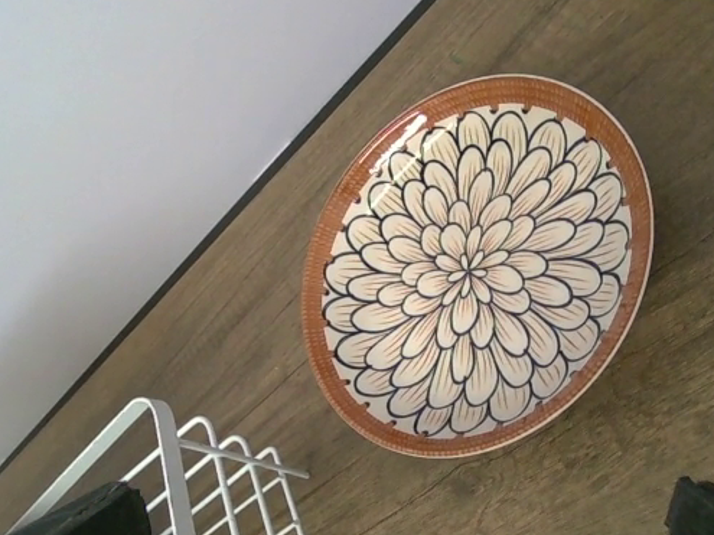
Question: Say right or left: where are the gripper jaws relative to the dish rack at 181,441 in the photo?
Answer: right

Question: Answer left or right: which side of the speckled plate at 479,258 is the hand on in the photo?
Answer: left

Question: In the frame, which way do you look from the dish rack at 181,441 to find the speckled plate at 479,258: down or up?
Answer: up

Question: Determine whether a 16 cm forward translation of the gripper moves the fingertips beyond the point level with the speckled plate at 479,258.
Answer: no

